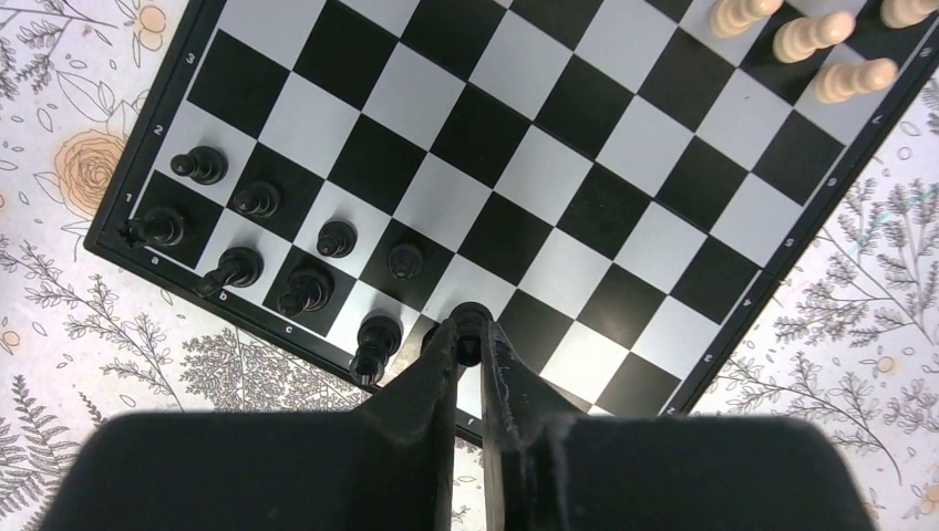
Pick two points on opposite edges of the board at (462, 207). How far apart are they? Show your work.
Physical size ≈ 32.2 cm
Edges: (101, 207), (832, 207)
Size in pixels = 832 - 101 = 731 px
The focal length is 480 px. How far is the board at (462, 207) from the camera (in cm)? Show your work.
Depth = focal length × physical size / size in pixels = 480 × 32.2 / 731 = 21.1 cm
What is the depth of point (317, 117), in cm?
19.6
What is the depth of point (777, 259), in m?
0.222
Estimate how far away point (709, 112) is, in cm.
20.4
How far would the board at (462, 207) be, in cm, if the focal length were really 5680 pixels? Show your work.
Depth = focal length × physical size / size in pixels = 5680 × 32.2 / 731 = 250.2 cm
